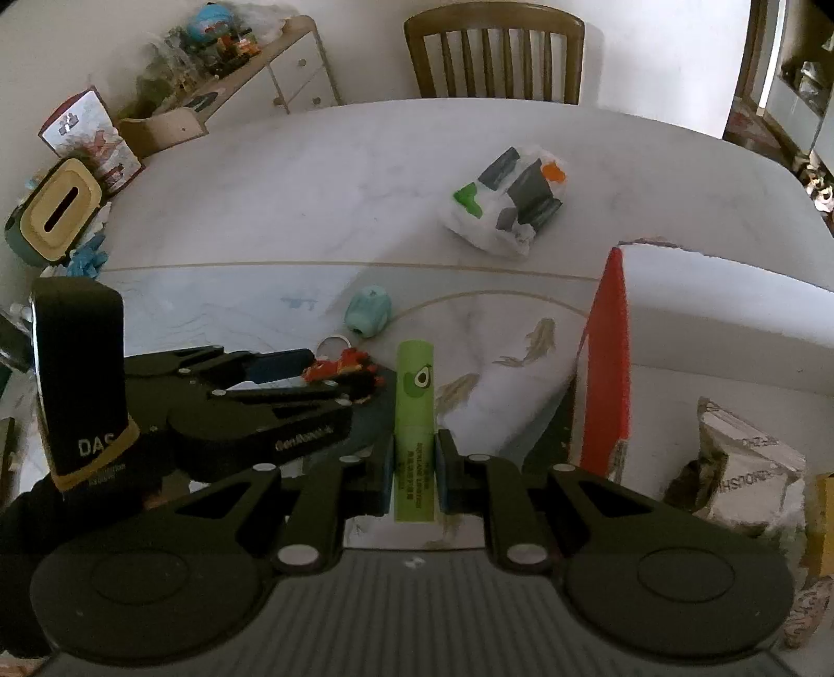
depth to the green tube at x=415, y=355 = 0.13 metres
